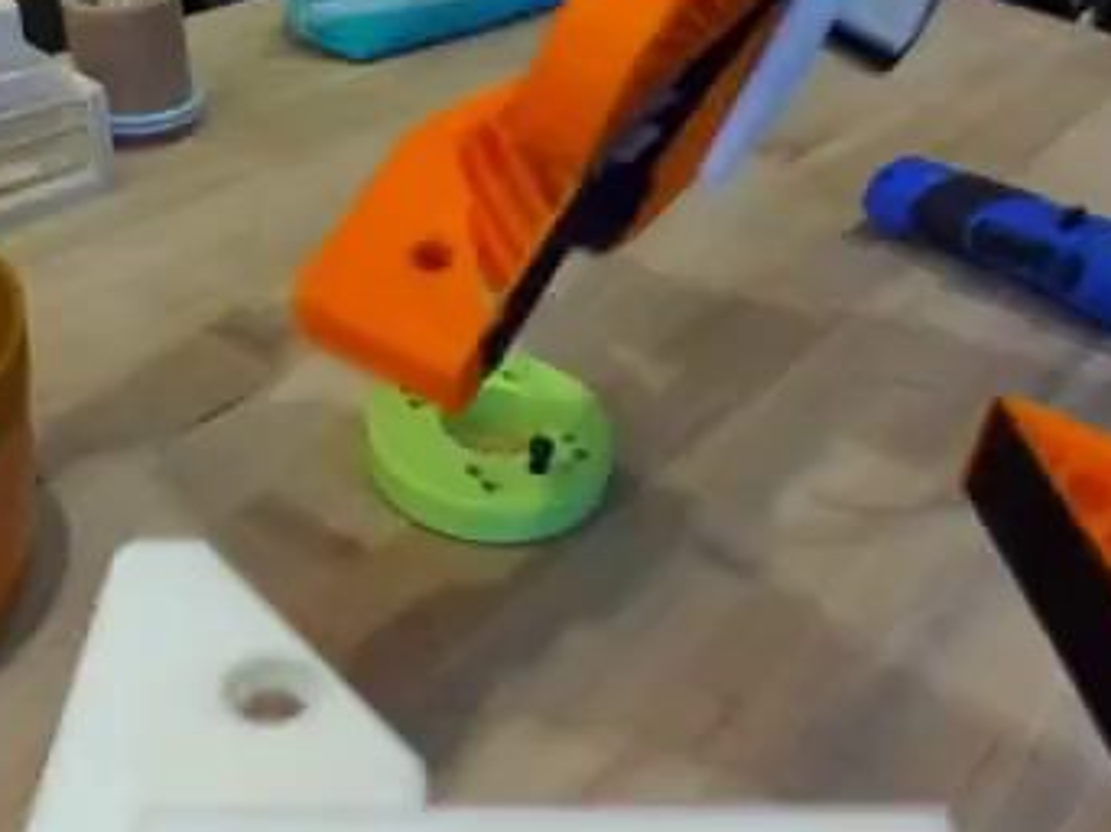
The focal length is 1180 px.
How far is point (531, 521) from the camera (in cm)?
39.1
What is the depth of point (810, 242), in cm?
57.5
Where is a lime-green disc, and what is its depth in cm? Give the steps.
Position in the image: (495, 476)
Endpoints: (379, 484), (609, 428)
Apparent size = √((609 - 379)² + (484 - 428)²) = 237 px
True size ≈ 8.6 cm
Depth = focal length × true size / apparent size = 1180 × 8.6 / 237 = 42.8 cm
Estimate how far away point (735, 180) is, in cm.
62.2
